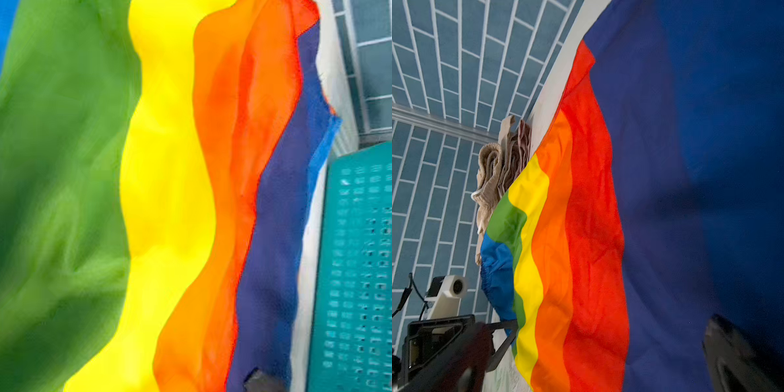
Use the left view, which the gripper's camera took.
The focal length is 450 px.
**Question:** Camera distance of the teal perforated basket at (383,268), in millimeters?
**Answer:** 576mm

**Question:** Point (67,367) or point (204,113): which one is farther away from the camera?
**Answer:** point (204,113)

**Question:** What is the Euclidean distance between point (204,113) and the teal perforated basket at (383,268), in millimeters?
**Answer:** 410mm

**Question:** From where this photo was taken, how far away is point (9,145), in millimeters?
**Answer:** 112mm

